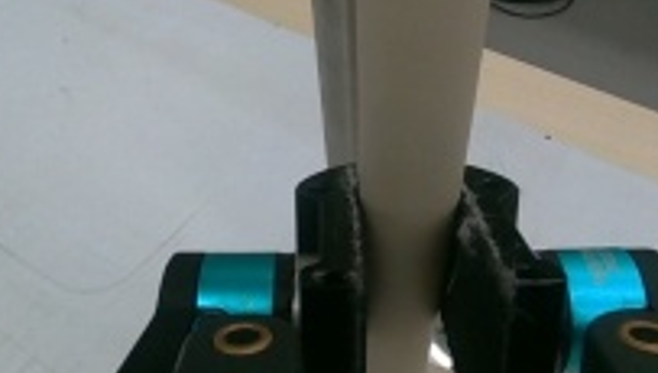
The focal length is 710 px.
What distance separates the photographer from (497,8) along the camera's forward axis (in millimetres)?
1553

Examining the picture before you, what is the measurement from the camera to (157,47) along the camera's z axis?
1.586 feet

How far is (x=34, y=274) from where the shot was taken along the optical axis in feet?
1.19

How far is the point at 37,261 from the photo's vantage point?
0.37 metres

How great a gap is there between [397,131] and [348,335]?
0.084 ft

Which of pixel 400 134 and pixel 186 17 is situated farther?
pixel 186 17

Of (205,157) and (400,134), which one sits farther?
(205,157)

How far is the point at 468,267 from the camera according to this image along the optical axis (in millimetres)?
91

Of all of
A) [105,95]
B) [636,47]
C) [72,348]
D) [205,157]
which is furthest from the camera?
[636,47]

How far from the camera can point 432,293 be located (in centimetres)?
11.2

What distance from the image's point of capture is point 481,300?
3.37 inches

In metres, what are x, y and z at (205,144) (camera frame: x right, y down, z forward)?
(-0.073, -0.025, 0.418)

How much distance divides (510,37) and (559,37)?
0.330 ft

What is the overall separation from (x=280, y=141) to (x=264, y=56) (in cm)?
8.0

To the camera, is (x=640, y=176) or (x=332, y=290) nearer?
(x=332, y=290)

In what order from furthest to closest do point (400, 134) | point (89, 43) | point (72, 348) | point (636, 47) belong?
1. point (636, 47)
2. point (89, 43)
3. point (72, 348)
4. point (400, 134)

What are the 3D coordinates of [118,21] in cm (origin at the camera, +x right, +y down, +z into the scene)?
(-15.1, -11.8, 50.5)

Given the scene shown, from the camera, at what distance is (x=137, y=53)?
0.48 metres

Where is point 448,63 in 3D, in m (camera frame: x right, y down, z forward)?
(0.014, -0.014, 0.081)

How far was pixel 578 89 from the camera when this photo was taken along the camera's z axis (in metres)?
0.44

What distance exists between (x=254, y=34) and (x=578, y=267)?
1.398 feet

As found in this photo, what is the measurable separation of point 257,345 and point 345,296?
14 millimetres

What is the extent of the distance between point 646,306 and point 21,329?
12.86 inches
